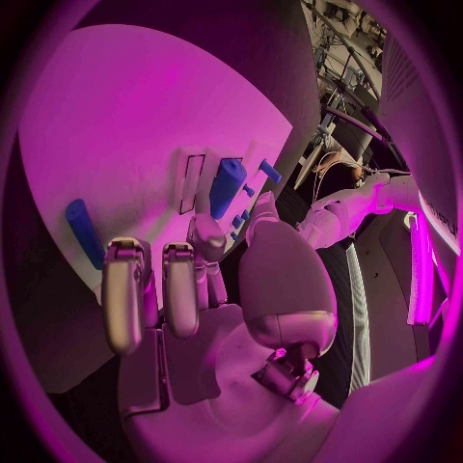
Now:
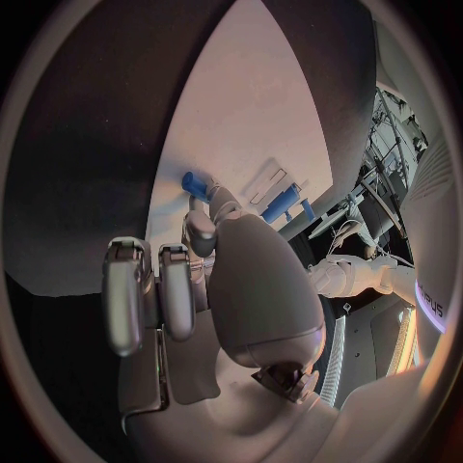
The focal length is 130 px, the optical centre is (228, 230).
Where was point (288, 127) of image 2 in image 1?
[173, 104]
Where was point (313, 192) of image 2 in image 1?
[271, 148]
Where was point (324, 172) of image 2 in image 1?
[273, 120]
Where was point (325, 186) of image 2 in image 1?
[283, 135]
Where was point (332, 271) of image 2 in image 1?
[321, 220]
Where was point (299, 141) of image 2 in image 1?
[205, 107]
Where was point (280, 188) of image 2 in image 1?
[209, 177]
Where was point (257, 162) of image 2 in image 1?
[158, 173]
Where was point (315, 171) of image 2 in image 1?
[259, 125]
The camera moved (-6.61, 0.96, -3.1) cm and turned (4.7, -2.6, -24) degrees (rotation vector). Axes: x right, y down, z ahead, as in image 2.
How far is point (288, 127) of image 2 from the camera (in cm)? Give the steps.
In image 1: (173, 104)
Lens distortion: too large to triangulate
Depth by eye ~ 10.8 cm
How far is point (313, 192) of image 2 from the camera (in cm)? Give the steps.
In image 1: (271, 148)
Lens distortion: too large to triangulate
Depth by eye ~ 26.5 cm
